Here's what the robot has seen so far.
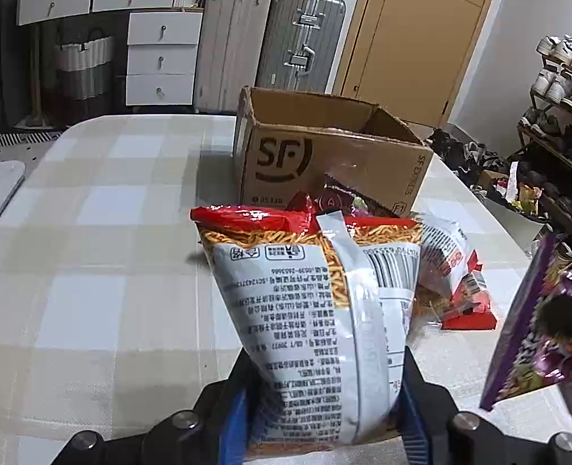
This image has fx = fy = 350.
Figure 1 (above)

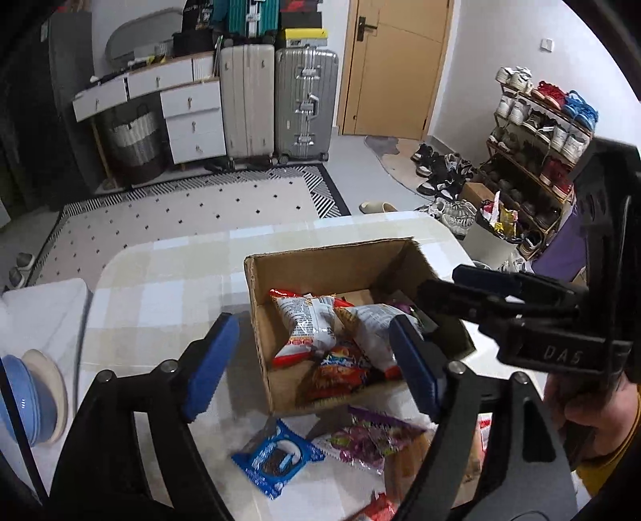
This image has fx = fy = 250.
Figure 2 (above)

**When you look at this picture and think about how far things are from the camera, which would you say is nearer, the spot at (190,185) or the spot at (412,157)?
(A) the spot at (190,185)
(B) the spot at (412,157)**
A

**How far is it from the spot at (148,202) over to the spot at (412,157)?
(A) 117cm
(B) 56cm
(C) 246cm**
C

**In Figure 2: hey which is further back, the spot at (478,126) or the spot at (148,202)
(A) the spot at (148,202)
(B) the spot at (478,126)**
B

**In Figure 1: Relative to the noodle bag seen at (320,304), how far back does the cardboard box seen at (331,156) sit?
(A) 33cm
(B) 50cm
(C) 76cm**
A

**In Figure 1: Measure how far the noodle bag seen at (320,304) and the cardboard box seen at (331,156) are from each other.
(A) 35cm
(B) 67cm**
A

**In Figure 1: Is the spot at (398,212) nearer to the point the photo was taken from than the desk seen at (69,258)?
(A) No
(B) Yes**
A

